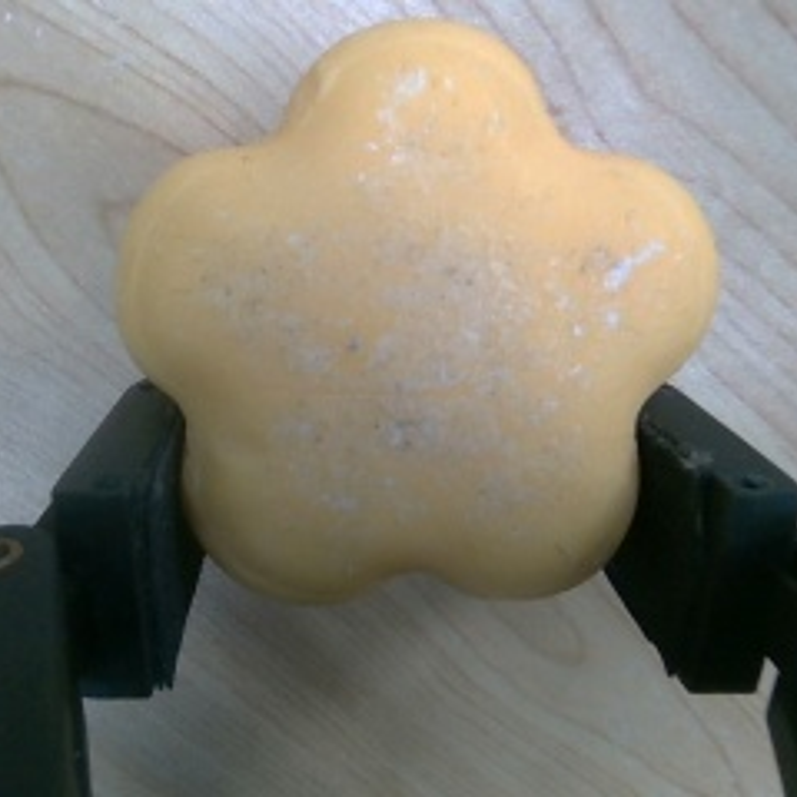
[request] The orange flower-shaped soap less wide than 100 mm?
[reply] yes
